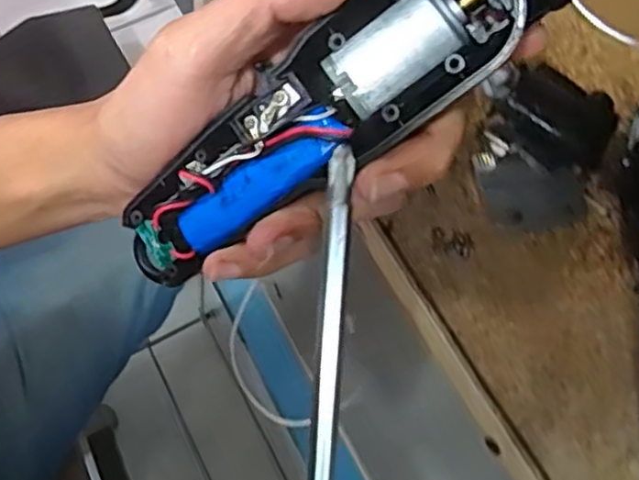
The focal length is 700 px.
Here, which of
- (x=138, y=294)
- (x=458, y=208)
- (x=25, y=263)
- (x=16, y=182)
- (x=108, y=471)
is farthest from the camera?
(x=108, y=471)

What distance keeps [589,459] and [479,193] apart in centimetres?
11.7

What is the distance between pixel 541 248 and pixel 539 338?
0.040m

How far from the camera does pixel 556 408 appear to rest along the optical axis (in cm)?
30.7

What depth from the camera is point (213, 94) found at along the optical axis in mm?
221

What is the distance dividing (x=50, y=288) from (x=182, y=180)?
0.398 meters

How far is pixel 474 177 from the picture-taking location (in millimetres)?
336

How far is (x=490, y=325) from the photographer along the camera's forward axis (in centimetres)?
31.5

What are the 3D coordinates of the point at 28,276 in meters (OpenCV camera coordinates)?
(-0.258, 0.033, 0.592)

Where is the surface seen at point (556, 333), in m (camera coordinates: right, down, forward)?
(0.099, 0.039, 0.320)

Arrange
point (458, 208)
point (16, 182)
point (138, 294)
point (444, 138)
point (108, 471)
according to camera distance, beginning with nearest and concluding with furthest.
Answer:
point (444, 138) → point (16, 182) → point (458, 208) → point (138, 294) → point (108, 471)

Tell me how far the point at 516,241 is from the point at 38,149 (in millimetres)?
212

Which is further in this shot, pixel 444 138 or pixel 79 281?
pixel 79 281

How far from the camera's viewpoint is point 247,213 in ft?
0.771

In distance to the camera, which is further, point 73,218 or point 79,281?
point 79,281

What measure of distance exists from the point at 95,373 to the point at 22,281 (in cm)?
10.6

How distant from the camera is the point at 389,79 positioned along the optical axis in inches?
8.27

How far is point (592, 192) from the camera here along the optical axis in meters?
0.343

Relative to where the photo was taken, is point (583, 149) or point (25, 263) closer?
point (583, 149)

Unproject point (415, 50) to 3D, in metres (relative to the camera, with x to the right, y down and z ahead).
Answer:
(0.028, -0.057, 0.208)

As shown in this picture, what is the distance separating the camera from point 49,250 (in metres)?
0.618

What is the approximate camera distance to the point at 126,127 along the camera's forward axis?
230 millimetres

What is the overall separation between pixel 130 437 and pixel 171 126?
99.1 cm
